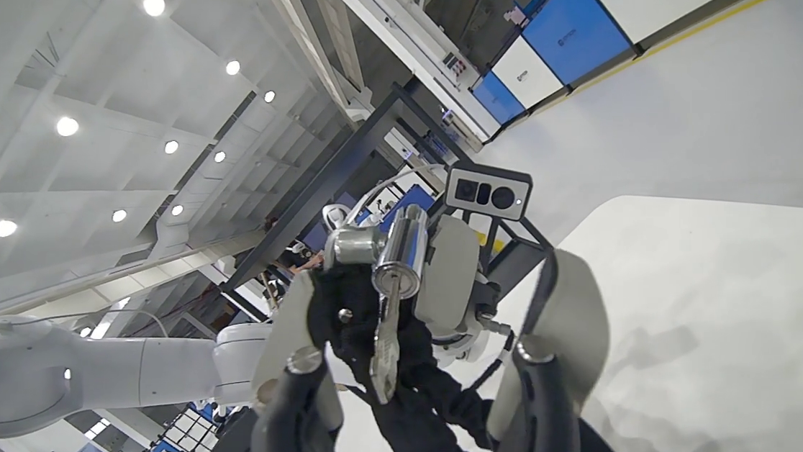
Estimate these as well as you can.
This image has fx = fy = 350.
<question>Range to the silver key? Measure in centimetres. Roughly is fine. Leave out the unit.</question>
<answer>13</answer>
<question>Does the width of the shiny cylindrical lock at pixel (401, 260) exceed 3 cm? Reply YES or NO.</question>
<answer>NO</answer>
